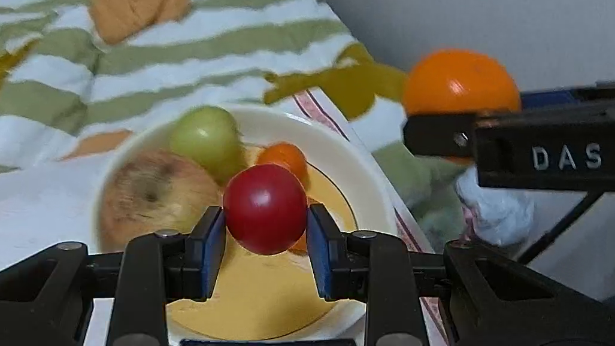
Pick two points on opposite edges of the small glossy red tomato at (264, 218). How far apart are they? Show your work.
Actual size ≈ 3.1 cm
Edge pixels: (264, 164), (264, 254)
Size in the image = 254 − 164 = 90 px
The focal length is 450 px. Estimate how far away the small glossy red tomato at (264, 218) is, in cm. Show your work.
Distance from the camera = focal length × actual size ÷ size in the image = 450 × 3.1 ÷ 90 = 15.5 cm
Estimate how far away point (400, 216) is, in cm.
31.4
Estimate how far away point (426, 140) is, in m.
0.16
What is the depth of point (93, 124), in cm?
63.3
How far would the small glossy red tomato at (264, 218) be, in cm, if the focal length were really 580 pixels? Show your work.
Distance from the camera = focal length × actual size ÷ size in the image = 580 × 3.1 ÷ 90 = 20.0 cm
